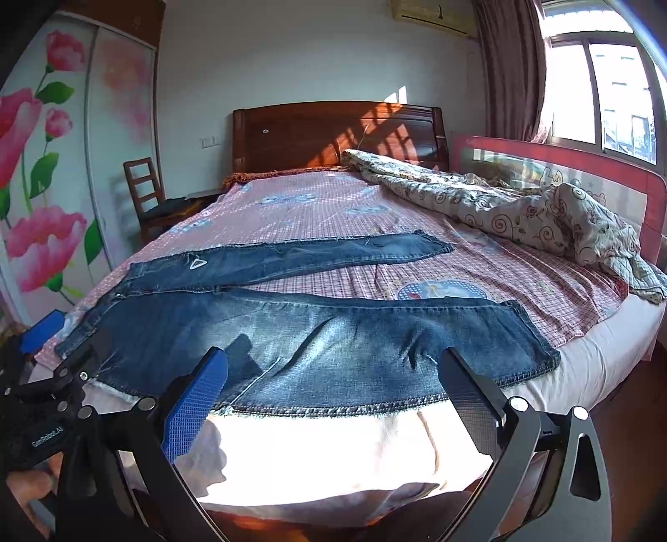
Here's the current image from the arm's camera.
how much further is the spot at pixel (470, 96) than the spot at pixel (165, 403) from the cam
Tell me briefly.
1.66 meters.
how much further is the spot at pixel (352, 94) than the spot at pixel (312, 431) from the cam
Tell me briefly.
1.50 meters.
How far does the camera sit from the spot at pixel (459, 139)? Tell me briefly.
1.68 meters, roughly.
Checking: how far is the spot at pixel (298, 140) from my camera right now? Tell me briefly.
Around 1.76 meters.
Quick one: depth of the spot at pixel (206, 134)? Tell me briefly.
Roughly 1.69 meters from the viewpoint.
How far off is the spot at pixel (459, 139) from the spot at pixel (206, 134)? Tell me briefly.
The distance is about 2.06 meters.
